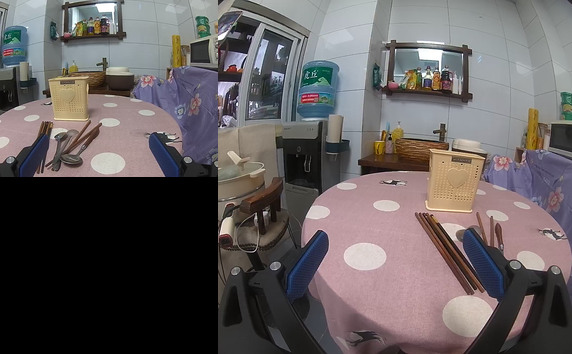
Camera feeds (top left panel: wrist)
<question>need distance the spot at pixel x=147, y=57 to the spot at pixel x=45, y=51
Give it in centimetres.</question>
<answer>112.7 cm</answer>
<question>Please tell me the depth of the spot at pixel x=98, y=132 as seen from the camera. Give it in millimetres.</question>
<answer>349 mm</answer>
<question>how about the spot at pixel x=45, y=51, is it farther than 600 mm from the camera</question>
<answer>yes</answer>
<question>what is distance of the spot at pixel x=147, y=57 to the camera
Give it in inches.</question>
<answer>55.2 in</answer>
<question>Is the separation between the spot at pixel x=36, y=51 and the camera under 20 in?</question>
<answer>no</answer>
